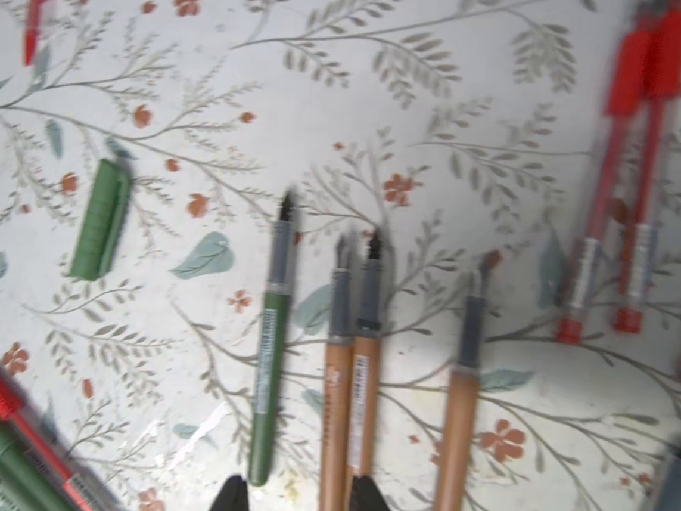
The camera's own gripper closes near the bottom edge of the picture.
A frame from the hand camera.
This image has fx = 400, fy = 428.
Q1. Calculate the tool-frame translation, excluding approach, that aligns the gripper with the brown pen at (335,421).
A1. right: 0.012 metres / down: 0.039 metres

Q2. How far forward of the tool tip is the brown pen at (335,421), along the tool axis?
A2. 0.062 metres

